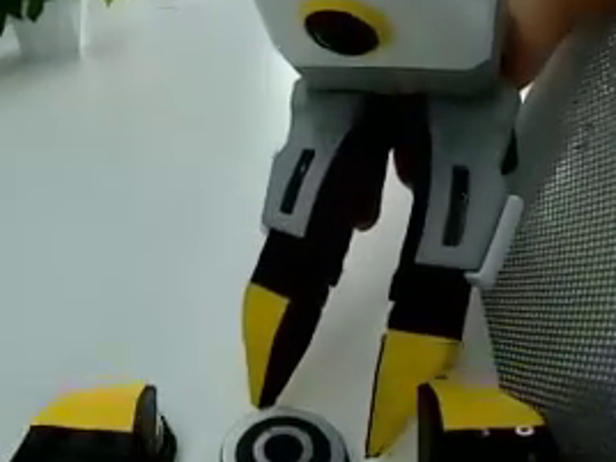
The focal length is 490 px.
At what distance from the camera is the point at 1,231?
291 millimetres

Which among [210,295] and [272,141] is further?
[272,141]

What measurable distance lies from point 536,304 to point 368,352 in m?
0.091

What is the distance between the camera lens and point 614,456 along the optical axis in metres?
0.154

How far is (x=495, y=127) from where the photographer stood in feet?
0.493

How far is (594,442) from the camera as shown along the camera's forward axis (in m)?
0.165

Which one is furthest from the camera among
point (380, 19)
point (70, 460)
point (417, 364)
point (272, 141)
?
point (272, 141)

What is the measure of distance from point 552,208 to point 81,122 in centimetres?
43.8

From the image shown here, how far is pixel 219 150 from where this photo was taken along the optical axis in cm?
39.2

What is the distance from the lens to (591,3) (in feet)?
0.689

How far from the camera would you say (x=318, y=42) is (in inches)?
5.52

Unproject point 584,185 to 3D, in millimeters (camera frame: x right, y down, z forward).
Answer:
(145, -20, 224)

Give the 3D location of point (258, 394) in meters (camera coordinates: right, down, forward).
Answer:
(-0.019, 0.063, 0.179)

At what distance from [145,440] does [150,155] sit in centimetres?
32.9

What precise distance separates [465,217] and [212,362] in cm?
12.6

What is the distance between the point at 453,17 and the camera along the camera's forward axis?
124 millimetres

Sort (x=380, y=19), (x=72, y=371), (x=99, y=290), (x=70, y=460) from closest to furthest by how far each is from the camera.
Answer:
(x=70, y=460) < (x=380, y=19) < (x=72, y=371) < (x=99, y=290)

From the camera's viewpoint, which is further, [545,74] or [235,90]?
[235,90]

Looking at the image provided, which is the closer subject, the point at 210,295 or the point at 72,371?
the point at 72,371

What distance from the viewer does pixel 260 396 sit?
179mm

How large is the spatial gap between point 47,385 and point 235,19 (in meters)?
0.901

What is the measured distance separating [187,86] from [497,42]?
0.465 meters

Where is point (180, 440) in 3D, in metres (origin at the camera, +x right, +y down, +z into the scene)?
(-0.049, 0.083, 0.173)
